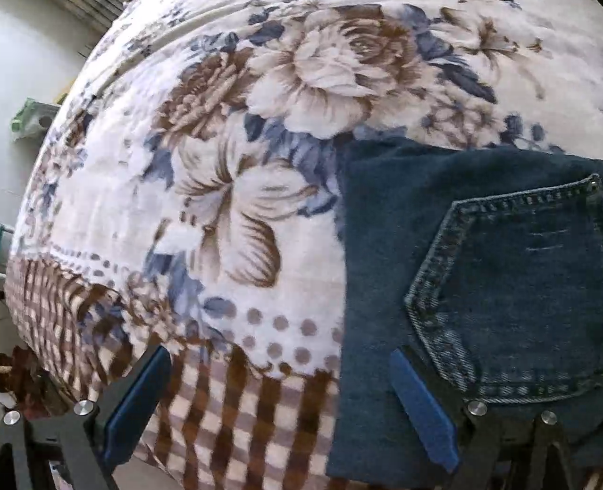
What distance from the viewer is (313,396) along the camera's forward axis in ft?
0.55

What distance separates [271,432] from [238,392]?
3.8cm

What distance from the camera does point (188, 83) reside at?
0.31 m

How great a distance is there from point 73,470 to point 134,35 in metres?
0.82

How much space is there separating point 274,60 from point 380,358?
0.974ft

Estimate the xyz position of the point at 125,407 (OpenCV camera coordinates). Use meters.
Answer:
(-0.054, 0.050, 0.066)

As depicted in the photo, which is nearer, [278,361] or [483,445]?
[483,445]

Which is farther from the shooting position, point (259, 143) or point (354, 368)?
point (259, 143)

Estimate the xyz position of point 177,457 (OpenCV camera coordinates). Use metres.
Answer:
(-0.101, 0.177, 0.178)

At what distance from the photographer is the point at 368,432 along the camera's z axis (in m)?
0.13

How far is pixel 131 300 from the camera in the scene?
0.783 ft

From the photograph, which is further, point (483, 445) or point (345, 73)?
point (345, 73)

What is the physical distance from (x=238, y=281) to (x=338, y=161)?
116 millimetres

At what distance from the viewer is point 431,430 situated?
0.07m

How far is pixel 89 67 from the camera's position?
59.3cm

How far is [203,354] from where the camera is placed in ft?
0.66

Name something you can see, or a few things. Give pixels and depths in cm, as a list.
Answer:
- floral blanket (300, 86): 24.3 cm

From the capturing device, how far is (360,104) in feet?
0.71
